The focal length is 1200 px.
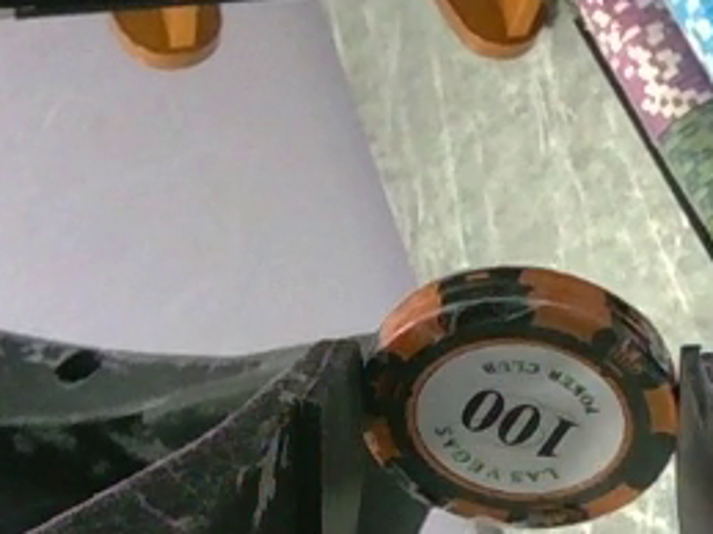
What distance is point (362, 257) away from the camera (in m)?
0.791

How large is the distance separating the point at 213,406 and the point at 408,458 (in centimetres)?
3.9

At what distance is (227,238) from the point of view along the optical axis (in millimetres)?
764

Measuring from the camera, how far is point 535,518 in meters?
0.157

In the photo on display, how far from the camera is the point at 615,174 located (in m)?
0.526

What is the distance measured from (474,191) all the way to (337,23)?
0.163 meters

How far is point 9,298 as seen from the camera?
72.6cm

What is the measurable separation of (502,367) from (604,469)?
0.067 feet

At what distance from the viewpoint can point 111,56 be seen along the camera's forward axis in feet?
2.442

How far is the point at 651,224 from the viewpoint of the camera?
20.14 inches

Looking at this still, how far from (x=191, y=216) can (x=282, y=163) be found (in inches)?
2.58

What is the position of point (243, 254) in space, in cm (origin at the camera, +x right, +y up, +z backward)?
(-6.6, 0.8, -76.8)

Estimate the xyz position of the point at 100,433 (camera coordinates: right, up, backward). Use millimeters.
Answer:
(-38, -26, -196)

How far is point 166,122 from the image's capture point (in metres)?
0.754

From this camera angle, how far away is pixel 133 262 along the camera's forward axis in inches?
29.41

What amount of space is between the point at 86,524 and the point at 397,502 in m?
0.086

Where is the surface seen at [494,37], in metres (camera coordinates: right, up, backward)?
(0.061, 0.100, -0.515)
